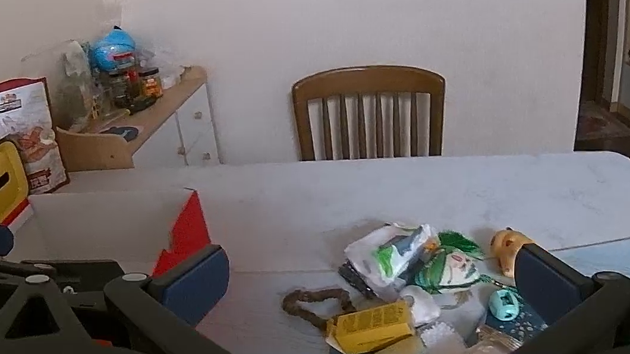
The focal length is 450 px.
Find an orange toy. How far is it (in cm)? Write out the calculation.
Position in the image: (505, 244)
Opposite edges: (497, 265), (518, 231)
Span in the image = sqrt((518 - 497)^2 + (265 - 231)^2) = 40 px
Real span ≈ 4.5 cm
Depth = focal length * real span / span in the image = 450 * 4.5 / 40 = 50.6 cm
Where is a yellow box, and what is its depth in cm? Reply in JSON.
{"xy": [371, 327], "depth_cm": 38.2}
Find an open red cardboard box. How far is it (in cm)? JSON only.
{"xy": [187, 231], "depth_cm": 45.3}
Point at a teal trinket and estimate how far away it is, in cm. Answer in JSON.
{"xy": [503, 305], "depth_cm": 42.0}
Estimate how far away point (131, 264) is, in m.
0.52
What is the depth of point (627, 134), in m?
2.60
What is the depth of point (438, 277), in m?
0.45
